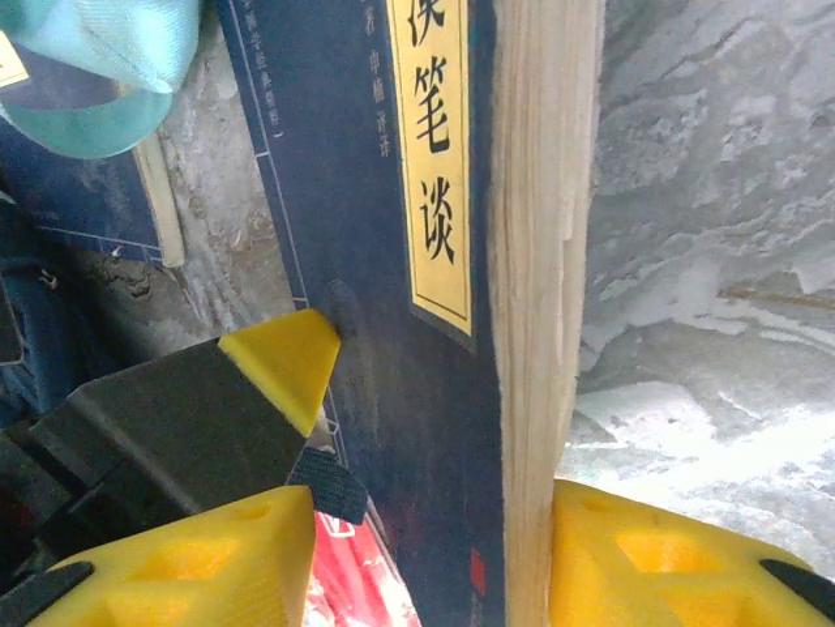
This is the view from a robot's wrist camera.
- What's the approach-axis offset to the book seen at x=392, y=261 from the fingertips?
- About 37 millimeters, forward only.
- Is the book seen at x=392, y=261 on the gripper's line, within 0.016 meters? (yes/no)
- no
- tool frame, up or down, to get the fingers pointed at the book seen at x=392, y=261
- Move the gripper up.
